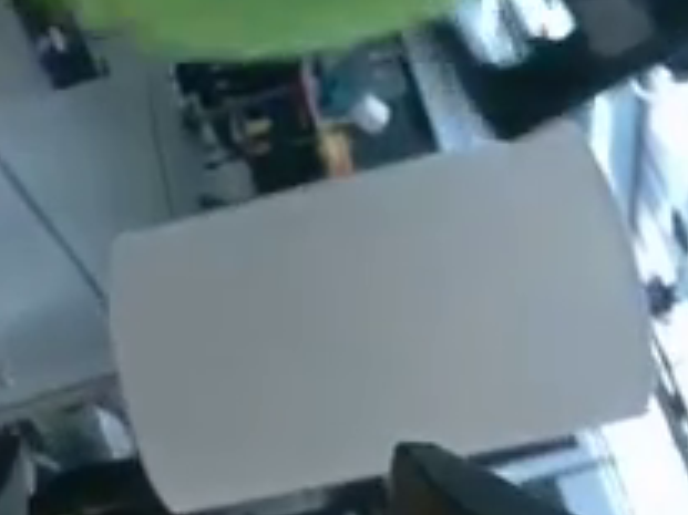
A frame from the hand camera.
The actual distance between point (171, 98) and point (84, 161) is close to 1.0 meters.
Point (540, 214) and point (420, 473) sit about 0.5 meters from each other.
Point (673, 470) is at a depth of 4.4 meters.
